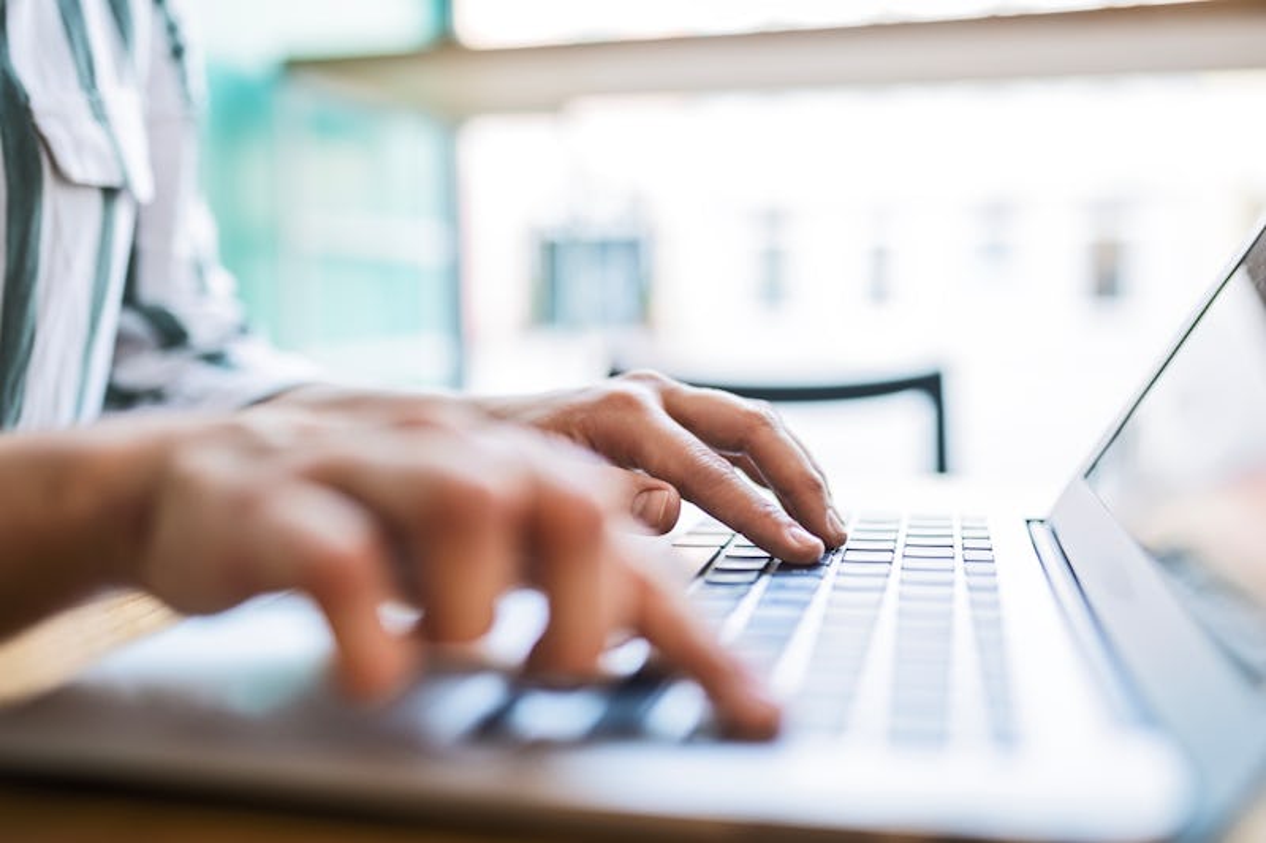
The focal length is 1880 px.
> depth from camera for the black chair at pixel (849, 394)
213.7 centimetres
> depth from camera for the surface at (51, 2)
143.8 centimetres
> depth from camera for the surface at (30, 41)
142.4 centimetres
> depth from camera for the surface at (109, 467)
77.6 centimetres
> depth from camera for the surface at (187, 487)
74.9 centimetres
